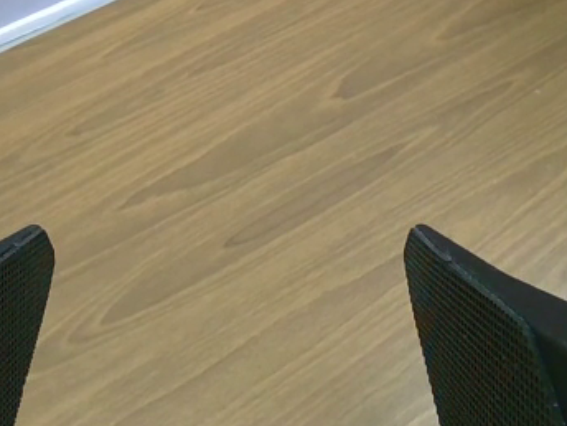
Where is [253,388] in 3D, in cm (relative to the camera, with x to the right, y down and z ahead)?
(-1.9, 10.4, 39.3)

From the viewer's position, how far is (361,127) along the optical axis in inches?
19.56

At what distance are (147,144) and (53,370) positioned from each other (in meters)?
0.185

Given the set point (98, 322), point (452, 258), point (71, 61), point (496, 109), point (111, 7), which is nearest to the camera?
point (452, 258)

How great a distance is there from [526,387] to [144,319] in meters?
0.359

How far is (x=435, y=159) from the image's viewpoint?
0.475 meters

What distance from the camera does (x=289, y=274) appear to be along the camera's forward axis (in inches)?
17.04

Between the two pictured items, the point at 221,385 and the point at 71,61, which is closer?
the point at 221,385

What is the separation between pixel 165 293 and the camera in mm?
432

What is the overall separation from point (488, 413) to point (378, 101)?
0.426 m

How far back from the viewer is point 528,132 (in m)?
0.482

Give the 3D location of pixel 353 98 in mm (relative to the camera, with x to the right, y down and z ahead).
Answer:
(56, -92, 514)

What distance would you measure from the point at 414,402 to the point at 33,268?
292 millimetres

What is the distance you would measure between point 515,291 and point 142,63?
0.503m

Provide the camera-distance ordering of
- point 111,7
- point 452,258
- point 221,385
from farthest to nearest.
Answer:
point 111,7 > point 221,385 > point 452,258

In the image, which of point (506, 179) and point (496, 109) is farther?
point (496, 109)

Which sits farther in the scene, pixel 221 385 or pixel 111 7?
pixel 111 7

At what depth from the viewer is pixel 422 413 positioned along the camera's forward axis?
1.241ft

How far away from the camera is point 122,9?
0.604m

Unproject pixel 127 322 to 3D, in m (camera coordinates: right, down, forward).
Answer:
(-0.102, 0.071, 0.423)

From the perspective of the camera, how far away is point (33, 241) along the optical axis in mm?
138

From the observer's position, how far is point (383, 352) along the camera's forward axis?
1.309 feet

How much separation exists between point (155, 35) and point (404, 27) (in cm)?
22.4
